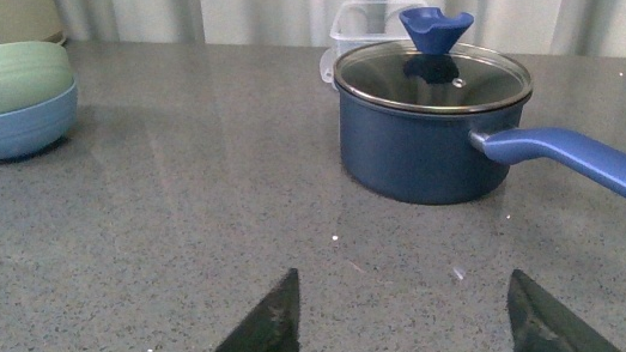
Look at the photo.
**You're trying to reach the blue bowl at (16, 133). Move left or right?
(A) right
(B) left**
B

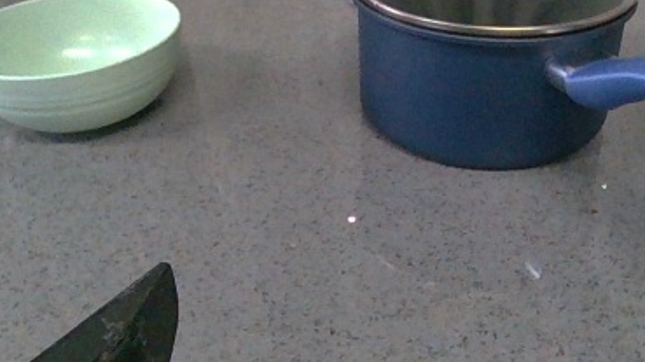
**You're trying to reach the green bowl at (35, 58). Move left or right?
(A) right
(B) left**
B

